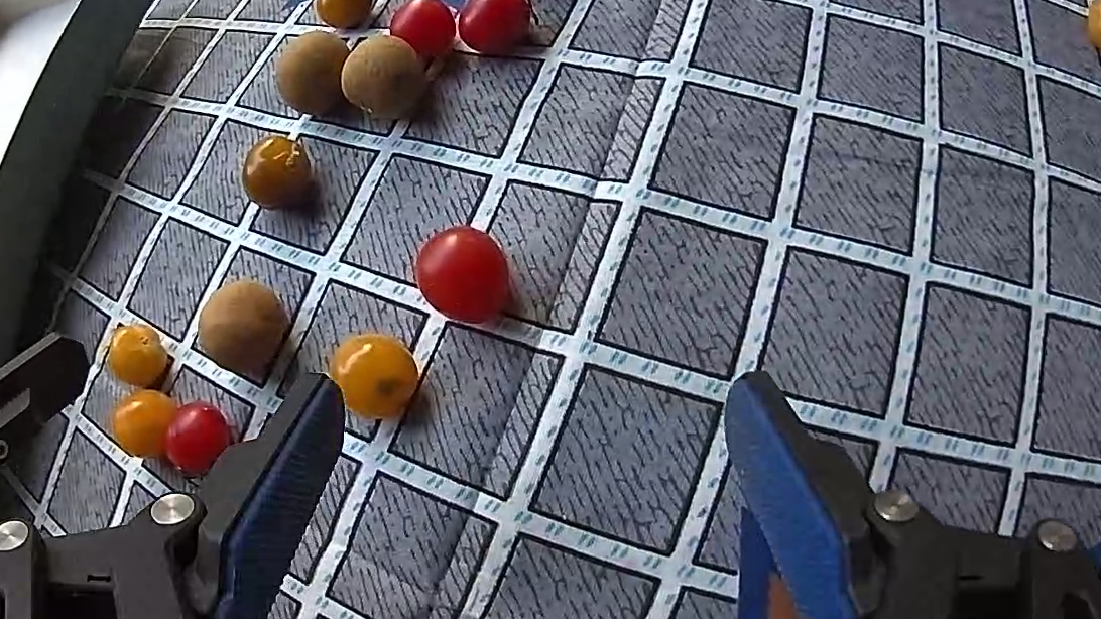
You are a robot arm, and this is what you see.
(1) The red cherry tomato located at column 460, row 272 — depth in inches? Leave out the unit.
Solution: 5.7
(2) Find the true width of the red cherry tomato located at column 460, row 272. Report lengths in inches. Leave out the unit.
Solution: 0.9
